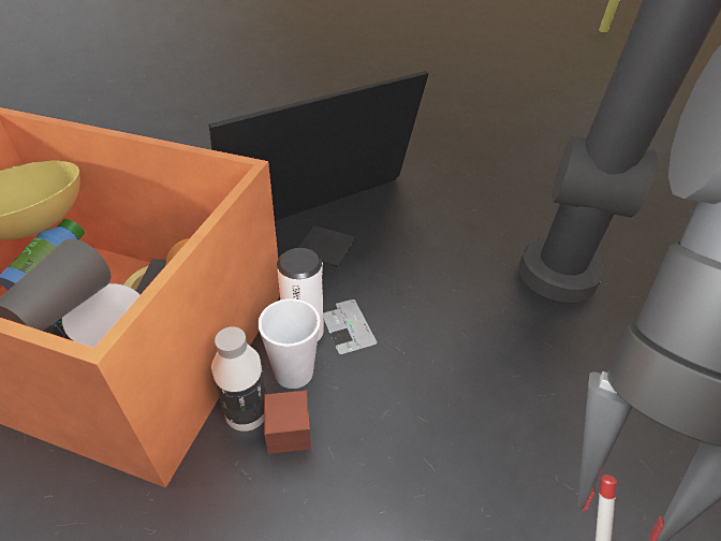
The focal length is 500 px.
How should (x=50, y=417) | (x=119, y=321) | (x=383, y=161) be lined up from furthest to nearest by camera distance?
(x=383, y=161) > (x=50, y=417) > (x=119, y=321)

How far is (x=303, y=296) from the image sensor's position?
0.58m

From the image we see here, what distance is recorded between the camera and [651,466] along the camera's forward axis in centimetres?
55.7

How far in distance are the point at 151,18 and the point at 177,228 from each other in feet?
4.04

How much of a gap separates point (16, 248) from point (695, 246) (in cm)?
81.5

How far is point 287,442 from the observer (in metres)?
0.53

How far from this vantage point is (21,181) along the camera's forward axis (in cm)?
64.3

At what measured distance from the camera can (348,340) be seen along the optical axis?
2.171 ft

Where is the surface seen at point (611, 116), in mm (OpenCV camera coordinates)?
(278, -172, 564)

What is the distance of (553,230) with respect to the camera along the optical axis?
706 millimetres

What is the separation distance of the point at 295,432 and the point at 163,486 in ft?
0.49

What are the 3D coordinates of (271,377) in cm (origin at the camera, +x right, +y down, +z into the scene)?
(-11.1, 13.4, 61.6)

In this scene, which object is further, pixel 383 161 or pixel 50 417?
pixel 383 161

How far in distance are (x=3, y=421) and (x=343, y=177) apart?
586 mm

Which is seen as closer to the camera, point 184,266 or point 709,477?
point 709,477

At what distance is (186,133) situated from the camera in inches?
41.10

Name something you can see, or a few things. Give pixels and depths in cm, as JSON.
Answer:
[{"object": "card", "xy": [348, 326], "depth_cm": 67.9}, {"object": "bottle", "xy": [238, 380], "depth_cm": 49.6}, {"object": "cube", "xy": [287, 422], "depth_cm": 52.1}, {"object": "bowl", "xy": [14, 196], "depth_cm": 63.7}]

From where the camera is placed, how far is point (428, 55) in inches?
55.17
